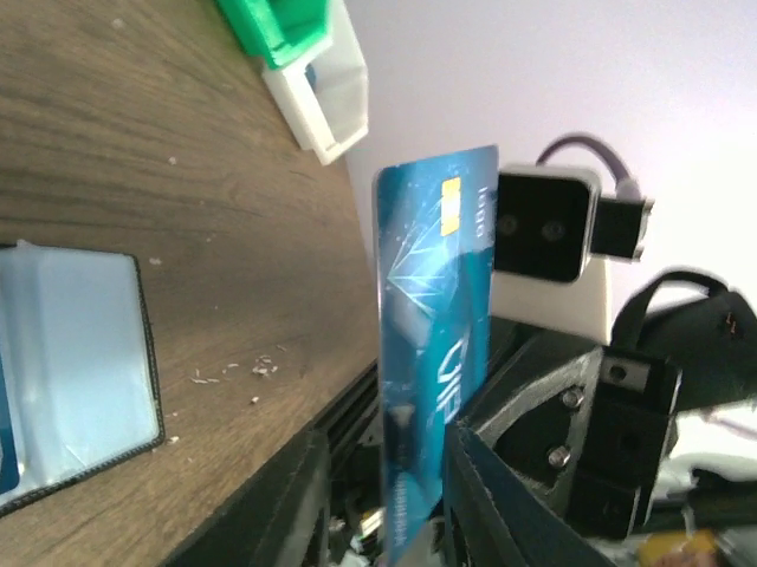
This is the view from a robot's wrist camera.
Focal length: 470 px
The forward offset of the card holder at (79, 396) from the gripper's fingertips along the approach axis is 88 mm.
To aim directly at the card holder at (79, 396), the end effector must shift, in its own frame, down.
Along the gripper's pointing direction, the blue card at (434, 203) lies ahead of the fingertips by 18 mm.
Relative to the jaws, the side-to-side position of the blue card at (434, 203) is 9 mm to the right.
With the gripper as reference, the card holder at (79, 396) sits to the left.
